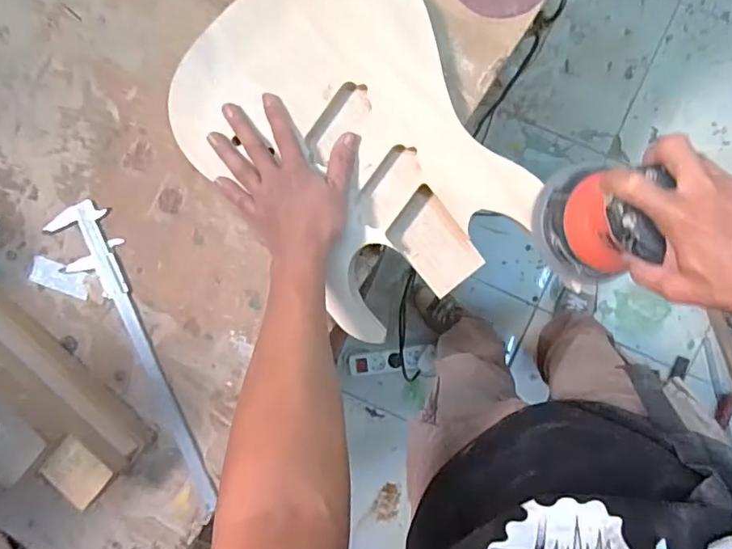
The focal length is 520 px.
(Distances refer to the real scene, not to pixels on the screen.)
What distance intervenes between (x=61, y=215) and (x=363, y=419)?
35.35 inches

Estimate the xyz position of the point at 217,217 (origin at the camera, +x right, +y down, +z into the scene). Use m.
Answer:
(-0.169, -0.068, 0.613)

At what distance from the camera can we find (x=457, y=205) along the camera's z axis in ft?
1.725

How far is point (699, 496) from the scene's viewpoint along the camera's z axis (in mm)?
334

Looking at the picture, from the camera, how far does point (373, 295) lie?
132.0 cm

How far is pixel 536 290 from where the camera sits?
4.076 ft

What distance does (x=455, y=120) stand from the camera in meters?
0.522

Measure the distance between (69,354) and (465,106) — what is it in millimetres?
545

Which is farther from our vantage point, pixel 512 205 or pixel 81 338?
pixel 81 338

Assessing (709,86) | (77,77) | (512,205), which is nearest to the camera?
(512,205)

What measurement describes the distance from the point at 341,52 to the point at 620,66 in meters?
0.930

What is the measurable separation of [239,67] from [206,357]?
33.0 cm

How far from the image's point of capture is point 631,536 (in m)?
0.280

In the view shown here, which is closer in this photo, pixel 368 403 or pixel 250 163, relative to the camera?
pixel 250 163

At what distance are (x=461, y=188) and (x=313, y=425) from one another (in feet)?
0.942

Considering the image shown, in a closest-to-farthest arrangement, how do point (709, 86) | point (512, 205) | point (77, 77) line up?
point (512, 205), point (77, 77), point (709, 86)

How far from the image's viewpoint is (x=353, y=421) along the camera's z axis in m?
1.325

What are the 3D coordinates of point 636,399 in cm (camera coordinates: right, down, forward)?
(27.2, 12.5, 51.1)

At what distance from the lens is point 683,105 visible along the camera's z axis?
3.749ft

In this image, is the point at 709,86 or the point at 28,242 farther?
the point at 709,86

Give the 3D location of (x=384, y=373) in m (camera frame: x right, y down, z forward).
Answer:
(0.052, 0.243, 1.305)

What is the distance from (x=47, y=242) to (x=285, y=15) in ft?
1.259

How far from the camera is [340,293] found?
54.2 centimetres
